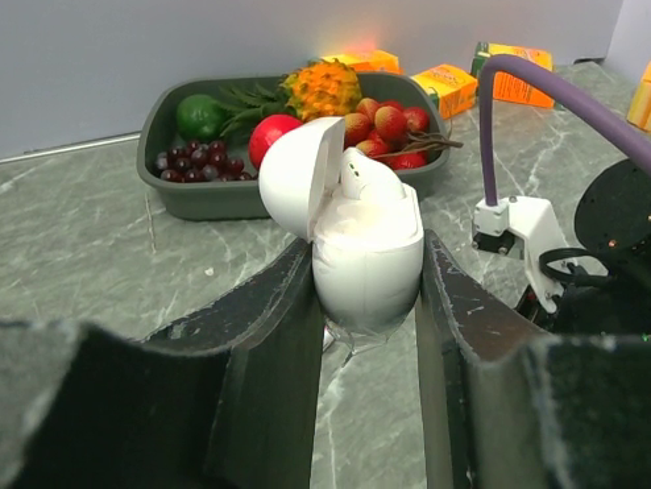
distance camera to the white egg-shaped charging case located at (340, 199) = 0.130 meters
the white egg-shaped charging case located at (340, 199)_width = 0.048 meters
